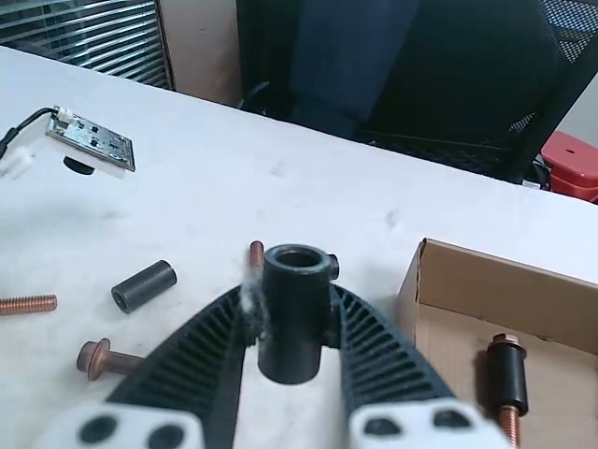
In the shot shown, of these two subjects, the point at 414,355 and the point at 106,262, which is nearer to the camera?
the point at 414,355

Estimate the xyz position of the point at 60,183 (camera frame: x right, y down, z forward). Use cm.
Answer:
(-19.9, -3.3, 34.1)

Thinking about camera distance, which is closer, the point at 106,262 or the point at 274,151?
the point at 106,262

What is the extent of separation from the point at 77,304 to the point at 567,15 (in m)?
0.629

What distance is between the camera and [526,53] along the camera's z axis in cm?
58.8

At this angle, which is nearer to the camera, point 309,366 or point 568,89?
point 309,366

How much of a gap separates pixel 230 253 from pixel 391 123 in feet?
1.604

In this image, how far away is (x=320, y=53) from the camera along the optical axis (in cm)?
50.7

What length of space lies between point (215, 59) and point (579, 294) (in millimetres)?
1702

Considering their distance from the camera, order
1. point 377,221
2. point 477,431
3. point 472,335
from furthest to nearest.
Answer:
point 377,221 → point 472,335 → point 477,431

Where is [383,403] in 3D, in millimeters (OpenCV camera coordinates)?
(15, 35, 83)

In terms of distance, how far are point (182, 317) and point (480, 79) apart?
57.2cm

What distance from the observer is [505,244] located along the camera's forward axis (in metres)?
0.365

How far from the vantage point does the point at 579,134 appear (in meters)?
1.627

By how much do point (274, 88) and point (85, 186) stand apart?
0.355m

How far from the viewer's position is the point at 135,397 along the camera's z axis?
0.085m

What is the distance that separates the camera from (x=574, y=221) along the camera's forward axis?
41.1 centimetres

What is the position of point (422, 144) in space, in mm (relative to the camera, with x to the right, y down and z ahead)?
(203, -141, 739)

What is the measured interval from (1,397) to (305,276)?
18.1 centimetres

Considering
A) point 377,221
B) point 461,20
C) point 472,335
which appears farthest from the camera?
point 461,20

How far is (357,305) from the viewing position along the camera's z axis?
11.9 cm

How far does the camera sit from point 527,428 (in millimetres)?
229

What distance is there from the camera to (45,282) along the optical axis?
10.15 inches
